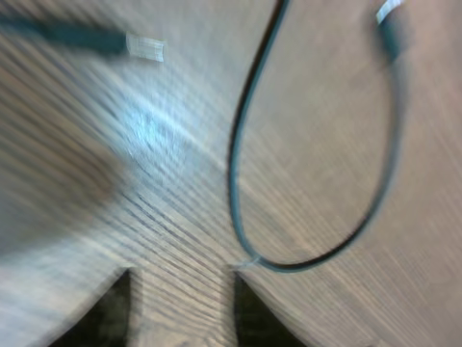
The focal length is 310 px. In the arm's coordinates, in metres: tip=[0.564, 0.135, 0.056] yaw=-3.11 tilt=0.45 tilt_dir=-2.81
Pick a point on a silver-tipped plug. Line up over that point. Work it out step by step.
Silver-tipped plug: at (144, 47)
Going straight down, the gripper lands at: (130, 208)
Error right in the picture: about 0.009 m
Error up in the picture: about 0.071 m
Picture right, in the arm's axes = (cos(yaw), sin(yaw)) = (cos(-3.11), sin(-3.11)) = (-1.000, -0.032)
Picture up, in the arm's axes = (-sin(yaw), cos(yaw)) = (0.032, -1.000)
Move = error right * picture right + error up * picture up = 0.009 * (-1.000, -0.032) + 0.071 * (0.032, -1.000) = (-0.007, -0.071) m
New position = tip + move = (0.564, 0.135) + (-0.007, -0.071) = (0.557, 0.064) m
Distance to move = sqrt((-0.007)^2 + (-0.071)^2) = 0.071 m
Lined up before moving (within 0.02 m)? 0.071 >= 0.02, so no
